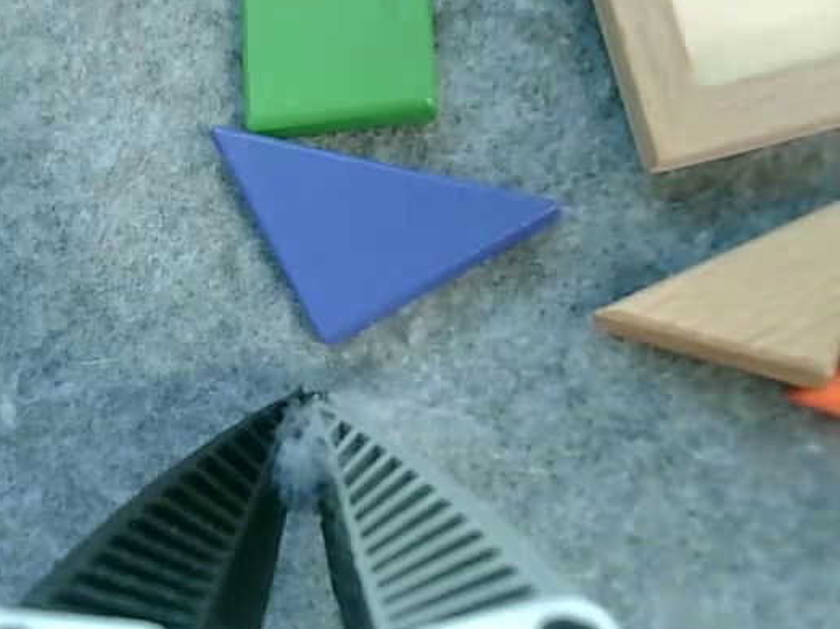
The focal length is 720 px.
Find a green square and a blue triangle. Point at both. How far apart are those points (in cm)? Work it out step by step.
Green square: at (337, 7), depth ≈ 13.1 cm
Blue triangle: at (366, 235), depth ≈ 12.7 cm
Difference across the image ≈ 4.2 cm
Depth difference = 13.1 − 12.7 = 0.4 cm
Distance = √(difference across the image² + depth difference²) = √(4.2² + 0.4²) = 4.2 cm
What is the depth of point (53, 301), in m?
0.146
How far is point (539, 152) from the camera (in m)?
0.131
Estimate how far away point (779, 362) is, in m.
0.109
